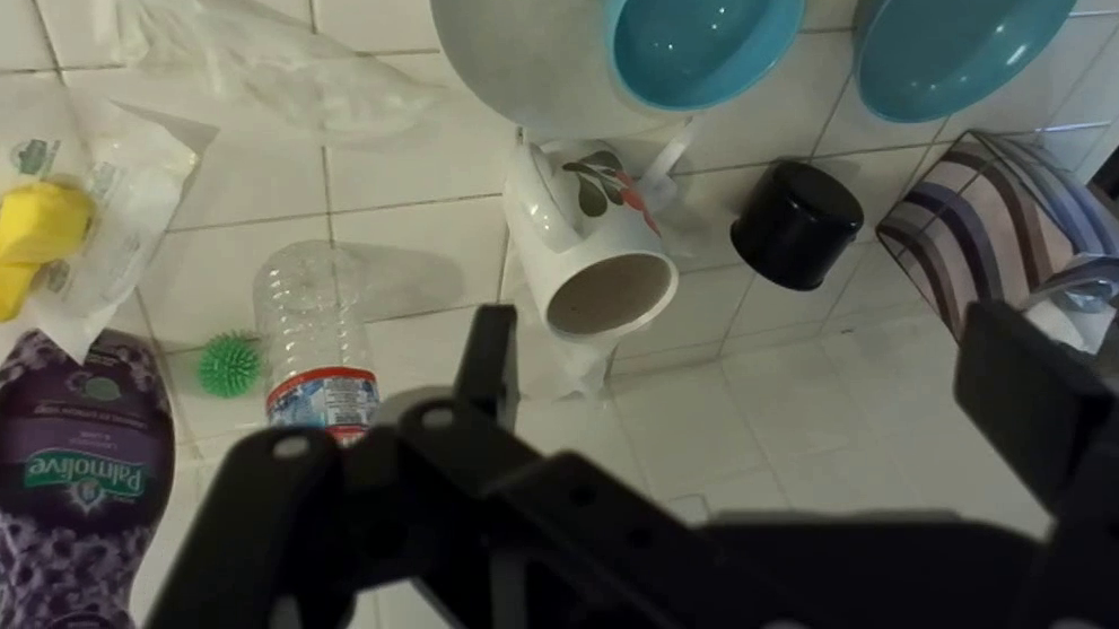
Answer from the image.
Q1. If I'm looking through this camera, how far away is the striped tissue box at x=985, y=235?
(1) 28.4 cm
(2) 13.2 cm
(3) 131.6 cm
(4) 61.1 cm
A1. 4

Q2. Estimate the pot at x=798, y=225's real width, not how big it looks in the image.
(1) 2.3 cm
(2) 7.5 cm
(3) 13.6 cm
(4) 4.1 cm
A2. 2

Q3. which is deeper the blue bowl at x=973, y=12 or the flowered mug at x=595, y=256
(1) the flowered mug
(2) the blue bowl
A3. 2

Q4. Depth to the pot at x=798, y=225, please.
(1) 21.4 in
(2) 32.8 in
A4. 1

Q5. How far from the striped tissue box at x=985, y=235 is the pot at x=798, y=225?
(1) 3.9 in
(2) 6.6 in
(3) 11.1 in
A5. 2

